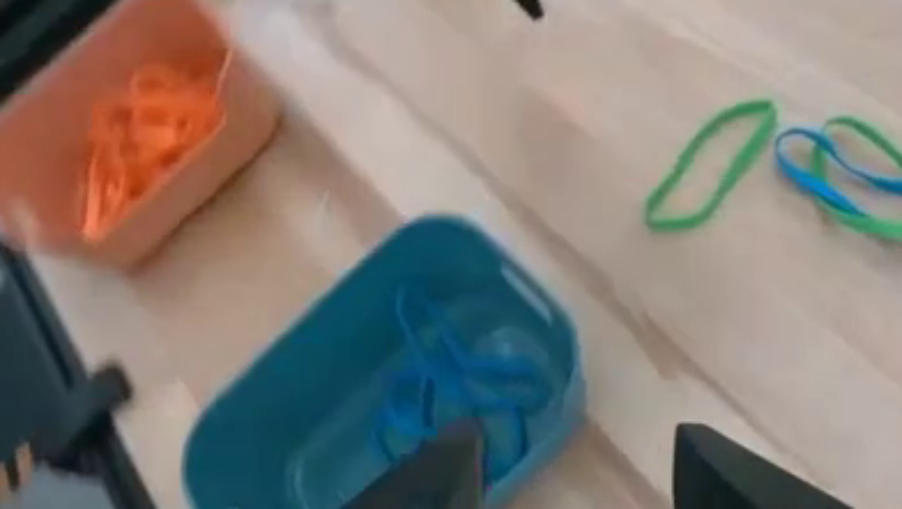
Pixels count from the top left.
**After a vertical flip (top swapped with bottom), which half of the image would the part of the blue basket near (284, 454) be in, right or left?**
left

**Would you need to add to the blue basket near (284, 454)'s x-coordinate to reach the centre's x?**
yes

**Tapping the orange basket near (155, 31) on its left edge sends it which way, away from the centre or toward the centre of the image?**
toward the centre

